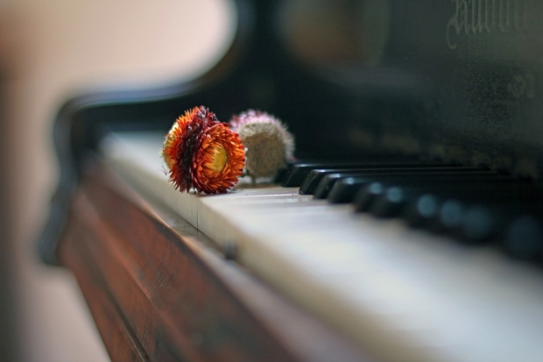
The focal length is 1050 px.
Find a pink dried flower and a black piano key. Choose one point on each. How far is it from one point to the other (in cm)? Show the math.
Pink dried flower: at (263, 142), depth ≈ 57.3 cm
Black piano key: at (393, 175), depth ≈ 51.3 cm
Gap in the image plane ≈ 6.7 cm
Depth gap = 57.3 − 51.3 = 6.0 cm
Total distance = √(gap in the image plane² + depth gap²) = √(6.7² + 6.0²) = 9.0 cm
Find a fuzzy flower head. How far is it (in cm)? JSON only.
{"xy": [203, 152], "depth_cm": 52.2}
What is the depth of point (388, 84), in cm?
64.0
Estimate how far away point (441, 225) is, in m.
0.423
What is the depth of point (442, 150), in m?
0.567
